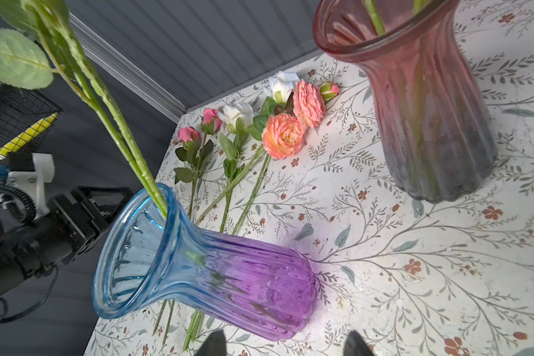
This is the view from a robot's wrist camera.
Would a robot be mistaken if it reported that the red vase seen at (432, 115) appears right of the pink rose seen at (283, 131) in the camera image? no
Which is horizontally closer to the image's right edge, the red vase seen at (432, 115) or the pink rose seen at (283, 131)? the red vase
